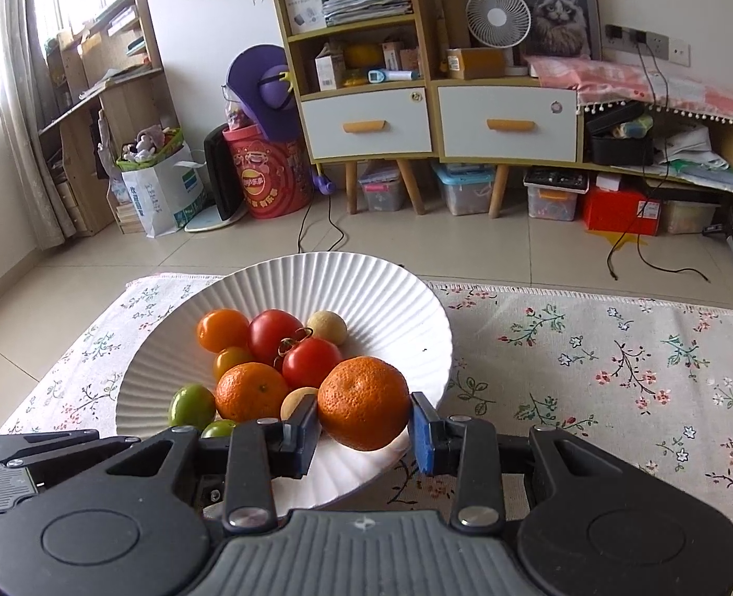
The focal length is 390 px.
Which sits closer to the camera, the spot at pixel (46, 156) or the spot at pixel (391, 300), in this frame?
spot at pixel (391, 300)

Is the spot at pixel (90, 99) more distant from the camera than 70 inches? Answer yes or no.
no

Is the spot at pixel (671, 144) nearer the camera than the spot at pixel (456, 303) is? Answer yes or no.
no

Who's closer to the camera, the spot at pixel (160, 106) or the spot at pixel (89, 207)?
spot at pixel (160, 106)

